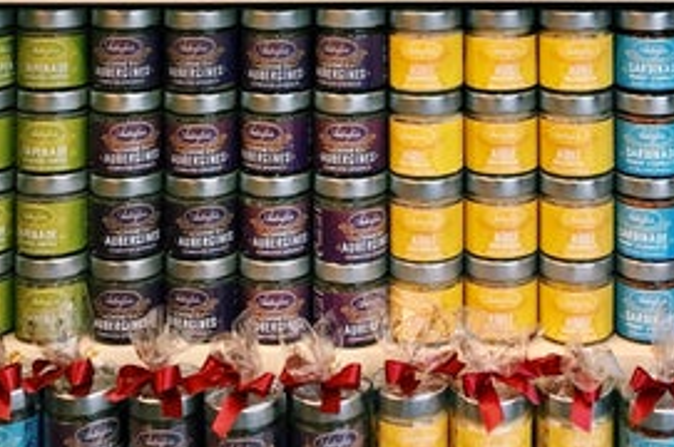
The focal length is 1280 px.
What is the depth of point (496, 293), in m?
1.493
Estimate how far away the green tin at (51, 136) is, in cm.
146.9
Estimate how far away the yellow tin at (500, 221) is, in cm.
148.8
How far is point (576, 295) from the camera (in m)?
1.492
